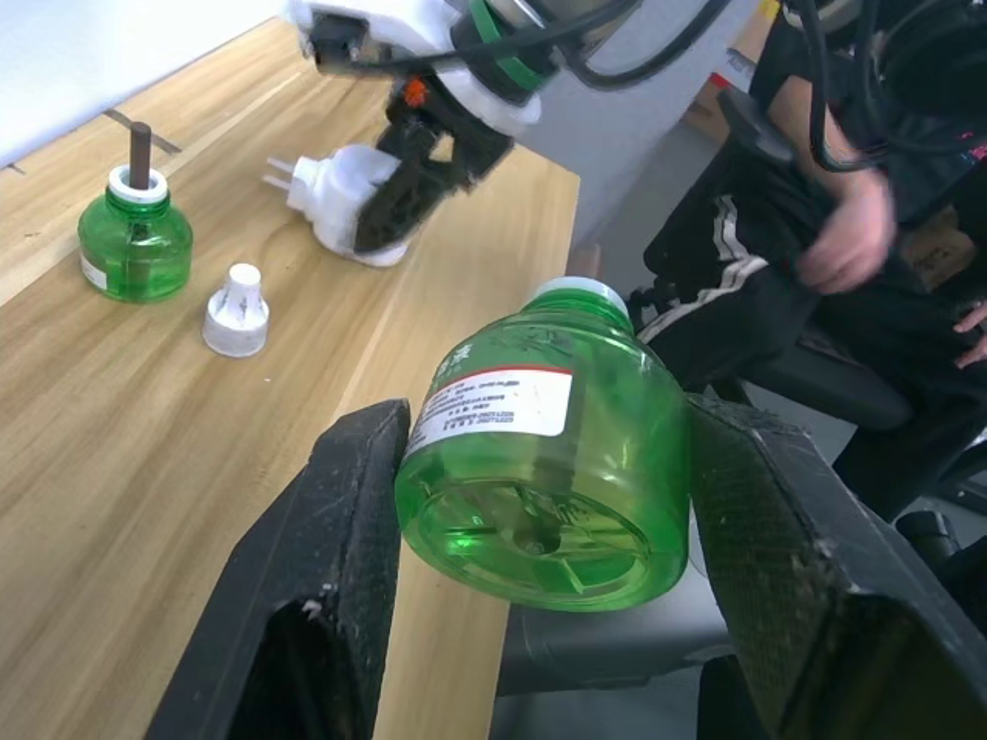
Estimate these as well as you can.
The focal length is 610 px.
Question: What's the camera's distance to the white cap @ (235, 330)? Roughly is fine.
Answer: The white cap @ (235, 330) has a depth from the camera of 27 cm.

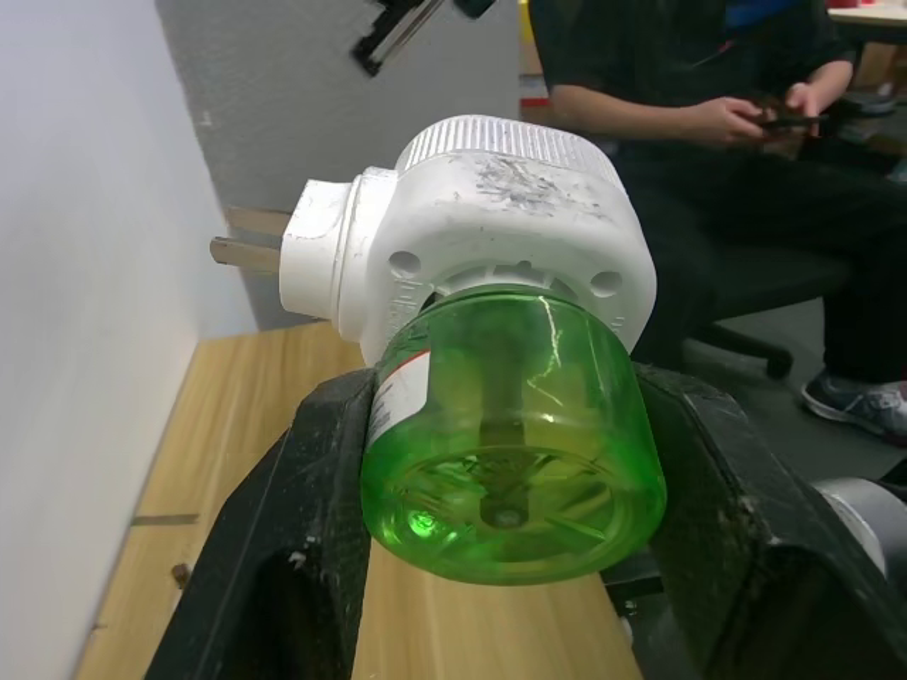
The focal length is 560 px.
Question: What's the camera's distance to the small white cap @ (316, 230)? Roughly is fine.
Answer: The small white cap @ (316, 230) has a depth from the camera of 11 cm.

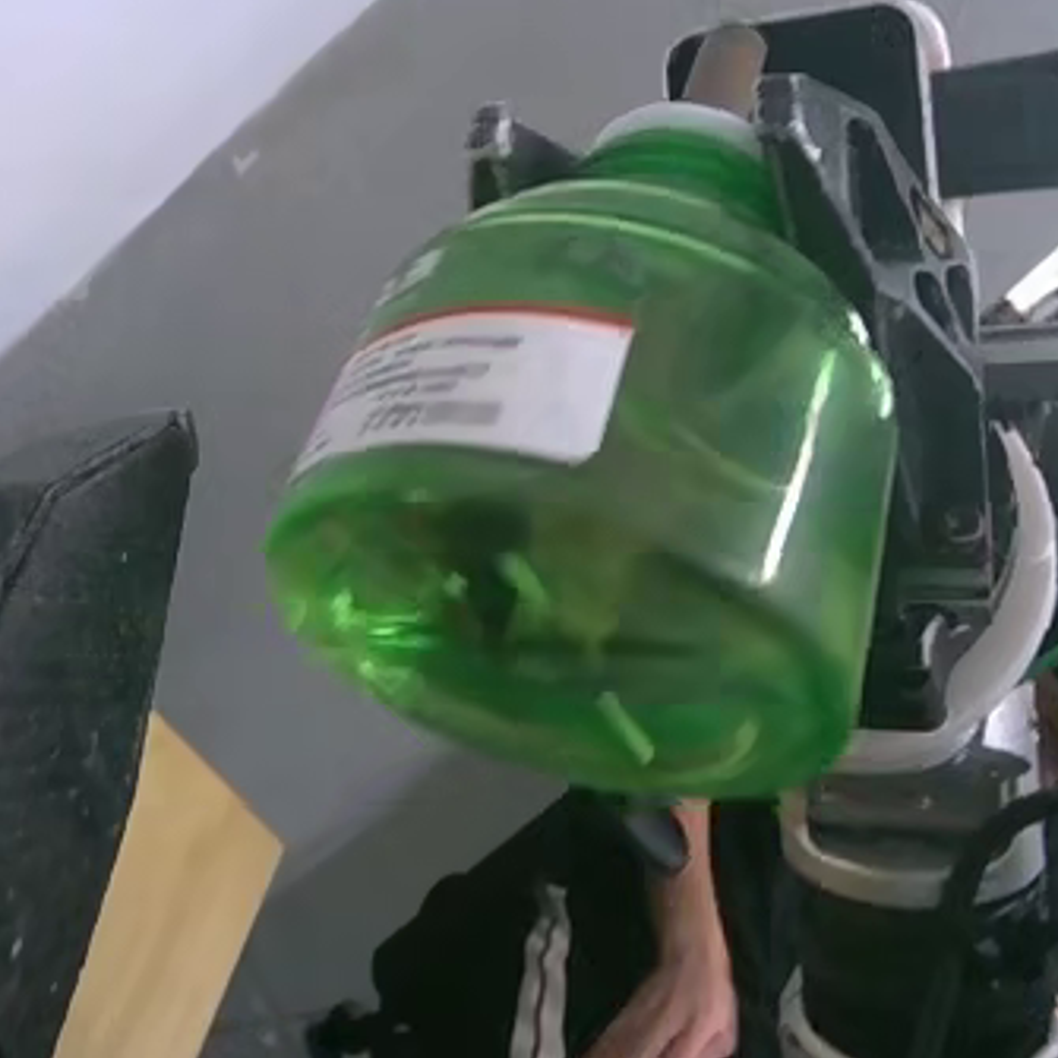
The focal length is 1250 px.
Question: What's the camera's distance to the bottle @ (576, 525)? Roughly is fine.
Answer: The bottle @ (576, 525) has a depth from the camera of 10 cm.

